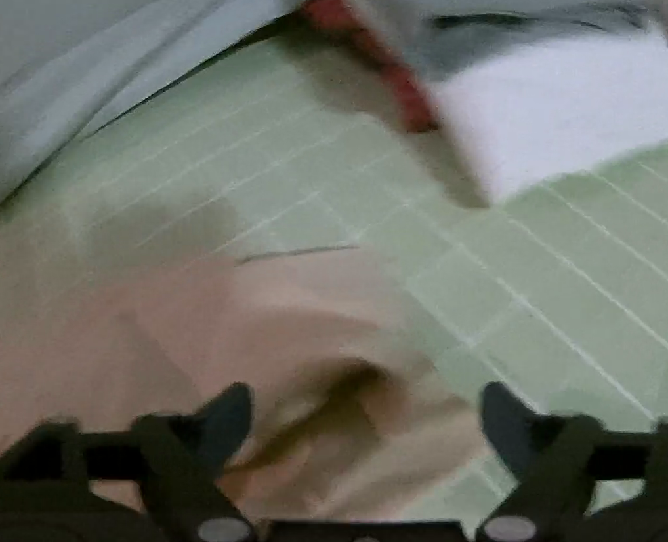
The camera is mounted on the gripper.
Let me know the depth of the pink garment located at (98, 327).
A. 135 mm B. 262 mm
B
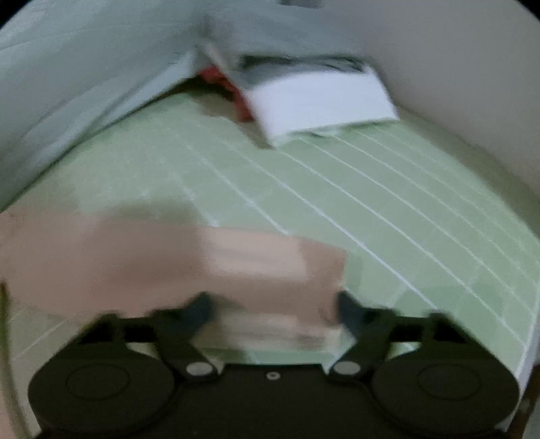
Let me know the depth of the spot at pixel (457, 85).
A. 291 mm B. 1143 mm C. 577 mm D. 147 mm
A
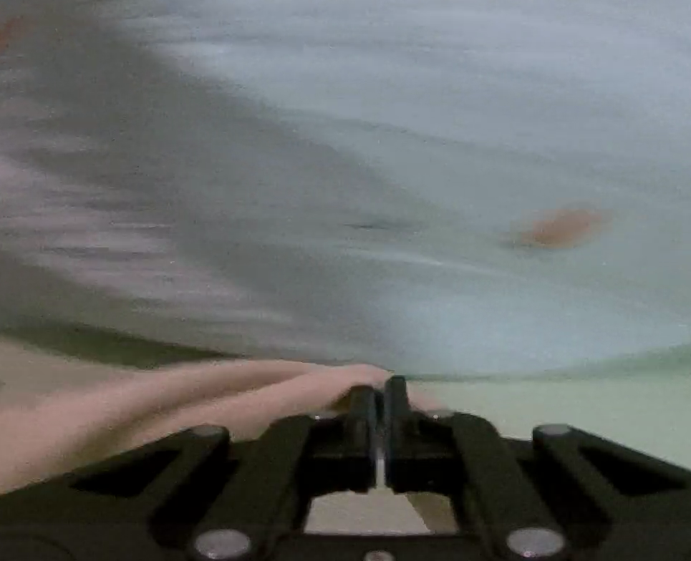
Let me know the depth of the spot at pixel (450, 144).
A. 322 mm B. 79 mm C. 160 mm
A
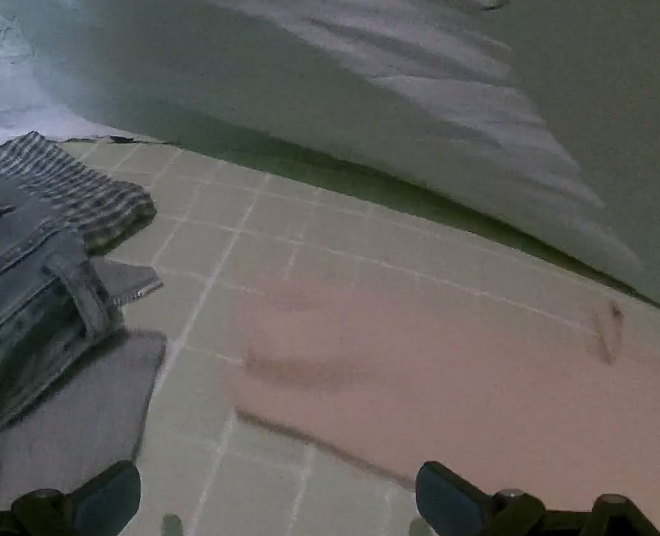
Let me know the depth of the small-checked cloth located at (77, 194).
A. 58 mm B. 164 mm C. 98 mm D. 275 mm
D
